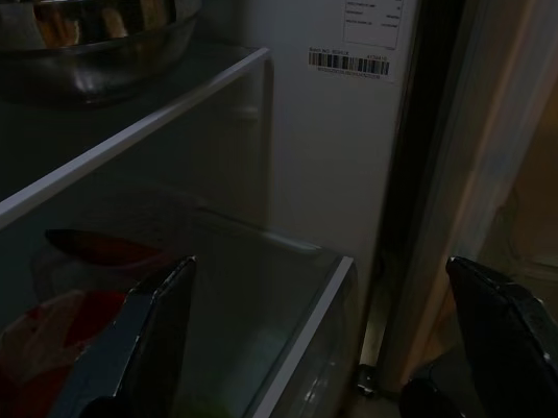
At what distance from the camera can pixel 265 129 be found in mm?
423

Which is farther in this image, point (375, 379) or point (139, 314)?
point (375, 379)

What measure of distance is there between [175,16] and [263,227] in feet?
0.94

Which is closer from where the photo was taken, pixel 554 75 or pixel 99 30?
pixel 99 30

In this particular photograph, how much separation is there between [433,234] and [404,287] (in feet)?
0.33

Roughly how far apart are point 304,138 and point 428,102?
120 mm

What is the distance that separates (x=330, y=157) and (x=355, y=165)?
0.085 ft

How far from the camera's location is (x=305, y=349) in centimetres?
38.2

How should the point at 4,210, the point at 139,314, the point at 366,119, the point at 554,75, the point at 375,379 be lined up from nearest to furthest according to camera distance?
the point at 139,314 → the point at 4,210 → the point at 554,75 → the point at 366,119 → the point at 375,379

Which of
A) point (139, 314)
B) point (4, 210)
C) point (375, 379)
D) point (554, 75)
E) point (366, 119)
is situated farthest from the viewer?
point (375, 379)

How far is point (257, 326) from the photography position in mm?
495

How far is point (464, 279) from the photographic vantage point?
0.09 m

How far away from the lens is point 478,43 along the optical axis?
0.31 metres

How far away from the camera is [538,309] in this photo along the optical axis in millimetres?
77

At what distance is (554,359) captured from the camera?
0.07 m

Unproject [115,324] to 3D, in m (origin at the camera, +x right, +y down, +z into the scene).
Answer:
(-0.030, 0.021, 0.076)

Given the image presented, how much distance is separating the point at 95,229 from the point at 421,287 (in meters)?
0.36

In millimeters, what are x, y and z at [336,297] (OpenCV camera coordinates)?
(63, 98, 458)

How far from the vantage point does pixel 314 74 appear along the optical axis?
0.37 meters

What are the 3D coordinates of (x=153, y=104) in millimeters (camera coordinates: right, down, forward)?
(-88, -73, 297)

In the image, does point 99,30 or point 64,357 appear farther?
point 64,357

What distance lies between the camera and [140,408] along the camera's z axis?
6.9 cm

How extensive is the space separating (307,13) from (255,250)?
0.27 metres
